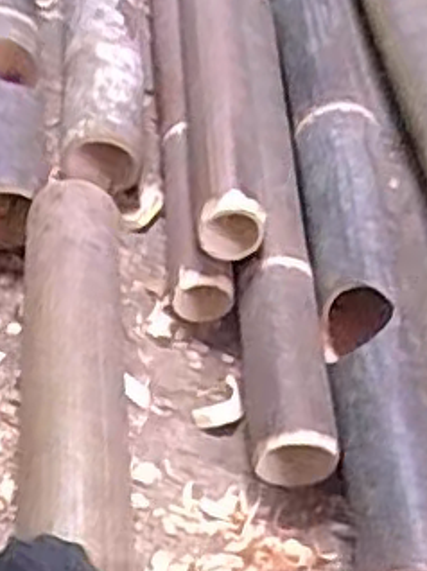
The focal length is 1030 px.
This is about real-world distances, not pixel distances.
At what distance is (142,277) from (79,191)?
9.3 centimetres

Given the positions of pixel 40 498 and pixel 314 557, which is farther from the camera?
pixel 314 557

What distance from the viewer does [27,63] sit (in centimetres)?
102.8

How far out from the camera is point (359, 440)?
0.738 m

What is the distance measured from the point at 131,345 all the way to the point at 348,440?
0.204 m

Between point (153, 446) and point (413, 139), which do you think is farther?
point (413, 139)

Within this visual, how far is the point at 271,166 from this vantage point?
3.087ft

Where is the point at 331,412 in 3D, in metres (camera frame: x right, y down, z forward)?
(0.083, 0.091, 0.741)

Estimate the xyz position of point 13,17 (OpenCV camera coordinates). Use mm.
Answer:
(-197, -261, 1030)

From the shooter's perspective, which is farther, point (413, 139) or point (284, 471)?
point (413, 139)

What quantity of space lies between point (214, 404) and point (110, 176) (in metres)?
0.249

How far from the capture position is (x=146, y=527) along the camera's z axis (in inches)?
28.95

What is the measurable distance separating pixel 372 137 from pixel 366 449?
322mm

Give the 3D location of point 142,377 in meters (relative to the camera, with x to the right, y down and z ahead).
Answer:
(-0.057, 0.074, 0.827)

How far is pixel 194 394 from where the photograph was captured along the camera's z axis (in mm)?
824

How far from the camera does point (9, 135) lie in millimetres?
907

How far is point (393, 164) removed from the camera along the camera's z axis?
1013 millimetres

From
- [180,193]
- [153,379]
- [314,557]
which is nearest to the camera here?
[314,557]

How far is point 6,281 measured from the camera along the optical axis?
0.881 metres

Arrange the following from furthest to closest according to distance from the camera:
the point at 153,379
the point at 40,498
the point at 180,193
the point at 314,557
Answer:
1. the point at 180,193
2. the point at 153,379
3. the point at 314,557
4. the point at 40,498

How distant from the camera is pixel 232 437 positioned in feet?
2.600

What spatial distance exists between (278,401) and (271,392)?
13 mm

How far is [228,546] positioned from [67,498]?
0.148 meters
